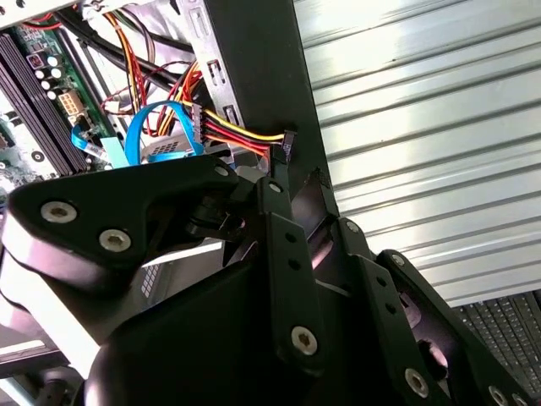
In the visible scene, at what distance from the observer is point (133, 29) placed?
27.7 cm

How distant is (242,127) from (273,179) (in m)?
0.057

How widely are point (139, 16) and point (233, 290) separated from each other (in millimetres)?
296

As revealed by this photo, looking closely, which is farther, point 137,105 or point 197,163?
point 137,105

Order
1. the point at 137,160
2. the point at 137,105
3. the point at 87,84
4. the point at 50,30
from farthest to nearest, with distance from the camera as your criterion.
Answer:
the point at 87,84 > the point at 50,30 > the point at 137,105 > the point at 137,160

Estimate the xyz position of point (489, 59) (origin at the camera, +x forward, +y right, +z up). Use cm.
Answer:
(31.9, 21.2, 13.7)

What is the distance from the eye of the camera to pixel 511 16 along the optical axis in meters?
0.300

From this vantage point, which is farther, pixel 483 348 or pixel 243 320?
pixel 483 348

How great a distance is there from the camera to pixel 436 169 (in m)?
0.382

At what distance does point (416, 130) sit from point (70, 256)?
362mm

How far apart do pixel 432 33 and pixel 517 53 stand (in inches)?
3.51

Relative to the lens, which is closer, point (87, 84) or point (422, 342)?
point (422, 342)

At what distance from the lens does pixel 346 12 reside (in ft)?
0.966

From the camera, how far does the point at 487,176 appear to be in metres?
0.388

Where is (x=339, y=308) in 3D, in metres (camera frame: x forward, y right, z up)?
(0.088, 0.018, -0.028)

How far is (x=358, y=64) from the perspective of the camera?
319mm

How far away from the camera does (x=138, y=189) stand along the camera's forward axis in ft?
0.285

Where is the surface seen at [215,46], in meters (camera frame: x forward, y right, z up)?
(0.152, -0.024, 0.070)

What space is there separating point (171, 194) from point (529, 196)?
1.522ft

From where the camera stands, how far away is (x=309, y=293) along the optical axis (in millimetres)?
78

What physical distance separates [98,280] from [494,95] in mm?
398

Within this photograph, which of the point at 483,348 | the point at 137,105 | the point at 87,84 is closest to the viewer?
the point at 483,348

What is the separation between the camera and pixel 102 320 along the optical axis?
0.218 feet
